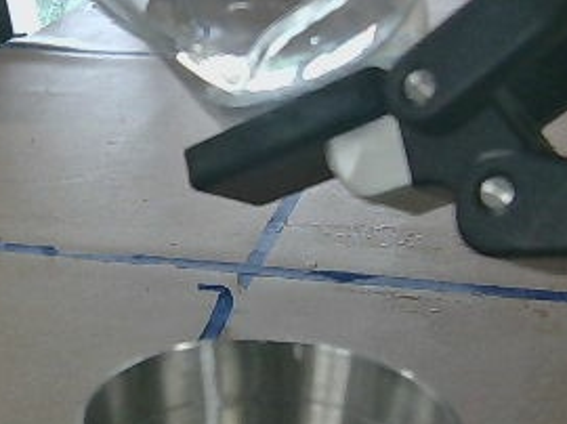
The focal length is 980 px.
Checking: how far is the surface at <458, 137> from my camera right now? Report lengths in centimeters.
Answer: 14.2
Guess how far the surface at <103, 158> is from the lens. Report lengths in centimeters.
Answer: 75.3
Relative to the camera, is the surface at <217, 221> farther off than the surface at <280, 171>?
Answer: Yes
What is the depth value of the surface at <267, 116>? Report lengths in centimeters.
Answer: 15.3
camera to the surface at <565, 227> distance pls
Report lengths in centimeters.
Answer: 13.2
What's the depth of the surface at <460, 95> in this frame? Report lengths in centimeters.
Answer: 13.7
